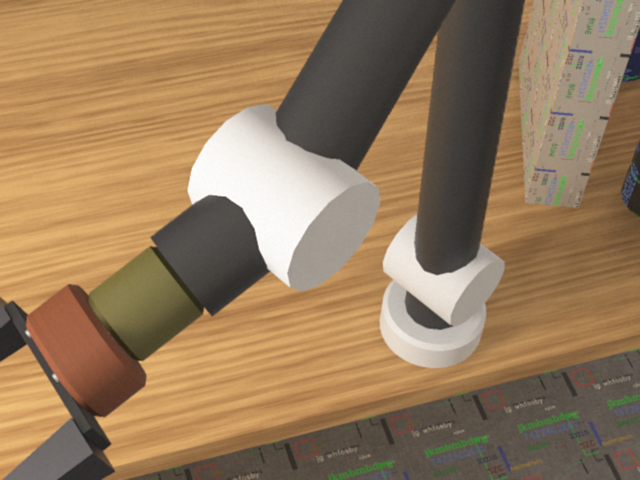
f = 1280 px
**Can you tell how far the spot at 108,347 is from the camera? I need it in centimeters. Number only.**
64.9

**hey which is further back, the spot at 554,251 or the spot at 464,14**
spot at 554,251

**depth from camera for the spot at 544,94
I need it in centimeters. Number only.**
120.6

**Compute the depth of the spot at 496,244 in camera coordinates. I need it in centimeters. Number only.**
122.5

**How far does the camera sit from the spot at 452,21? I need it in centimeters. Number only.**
83.2

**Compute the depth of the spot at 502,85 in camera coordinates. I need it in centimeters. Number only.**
87.8

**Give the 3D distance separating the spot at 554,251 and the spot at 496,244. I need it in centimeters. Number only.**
5.6

